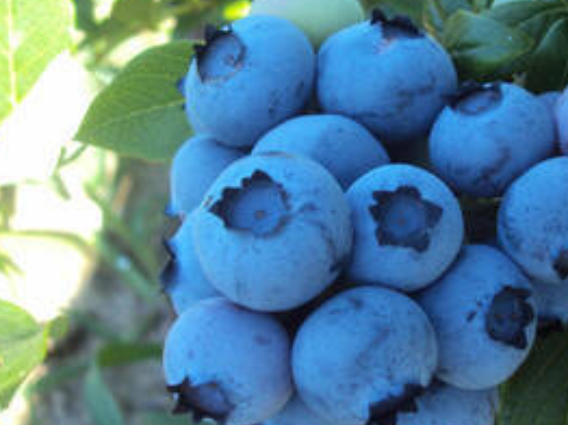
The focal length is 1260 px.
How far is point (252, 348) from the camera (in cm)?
12.6
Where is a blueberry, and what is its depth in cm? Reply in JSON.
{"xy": [274, 230], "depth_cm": 12.1}
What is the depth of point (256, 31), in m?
0.137
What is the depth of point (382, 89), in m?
0.136
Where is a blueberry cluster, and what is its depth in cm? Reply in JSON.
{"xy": [393, 226], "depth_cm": 12.5}
